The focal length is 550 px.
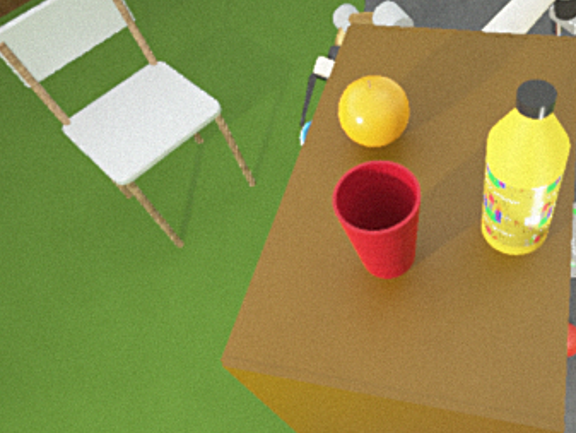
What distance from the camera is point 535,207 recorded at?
1.509ft

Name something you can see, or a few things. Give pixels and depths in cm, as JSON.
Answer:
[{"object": "bottle", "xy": [523, 172], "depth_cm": 42.3}, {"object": "cup", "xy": [380, 207], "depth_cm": 54.8}]

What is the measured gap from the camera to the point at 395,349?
51.3cm

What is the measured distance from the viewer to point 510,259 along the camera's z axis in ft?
1.738

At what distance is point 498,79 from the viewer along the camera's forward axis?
661 millimetres

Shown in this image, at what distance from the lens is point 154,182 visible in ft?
8.362

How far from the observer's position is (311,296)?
0.566 meters

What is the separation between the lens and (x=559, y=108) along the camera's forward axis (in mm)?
613

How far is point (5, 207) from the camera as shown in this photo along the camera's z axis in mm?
2673
